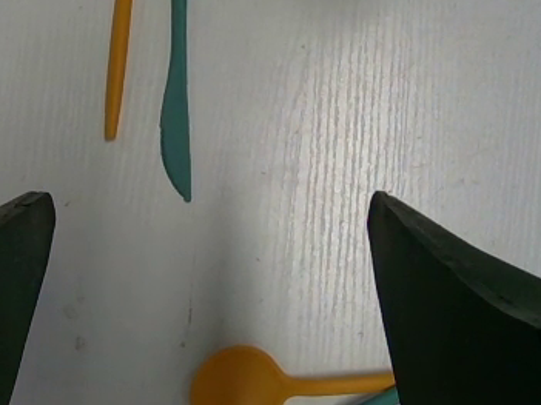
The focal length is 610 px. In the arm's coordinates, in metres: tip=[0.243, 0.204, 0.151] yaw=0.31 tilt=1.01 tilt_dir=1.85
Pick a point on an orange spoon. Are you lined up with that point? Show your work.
Orange spoon: pixel (239, 391)
Going straight down, the gripper lands at: (207, 214)
Offset right in the image ≈ 0.016 m
Offset up in the image ≈ -0.079 m
Image right, in the arm's axes = (cos(yaw), sin(yaw)) = (cos(0.31), sin(0.31)) = (0.952, 0.305)
Image up, in the arm's axes = (-sin(yaw), cos(yaw)) = (-0.305, 0.952)
Move = offset right · image right + offset up · image up = 0.016 · (0.952, 0.305) + (-0.079) · (-0.305, 0.952) = (0.039, -0.070) m
Target = tip + move = (0.243, 0.204) + (0.039, -0.070) = (0.282, 0.134) m
Distance to move = √(0.039² + (-0.070)²) = 0.080 m
Lined up (within 0.02 m)? 0.080 ≥ 0.02, so no
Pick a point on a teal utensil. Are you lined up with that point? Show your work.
Teal utensil: pixel (174, 119)
Going straight down, the gripper lands at: (207, 214)
Offset right in the image ≈ -0.016 m
Offset up in the image ≈ 0.045 m
Image right, in the arm's axes = (cos(yaw), sin(yaw)) = (cos(0.31), sin(0.31)) = (0.952, 0.305)
Image up, in the arm's axes = (-sin(yaw), cos(yaw)) = (-0.305, 0.952)
Move = offset right · image right + offset up · image up = -0.016 · (0.952, 0.305) + 0.045 · (-0.305, 0.952) = (-0.029, 0.038) m
Target = tip + move = (0.243, 0.204) + (-0.029, 0.038) = (0.214, 0.242) m
Distance to move = √((-0.029)² + 0.038²) = 0.048 m
Lined up (within 0.02 m)? 0.048 ≥ 0.02, so no
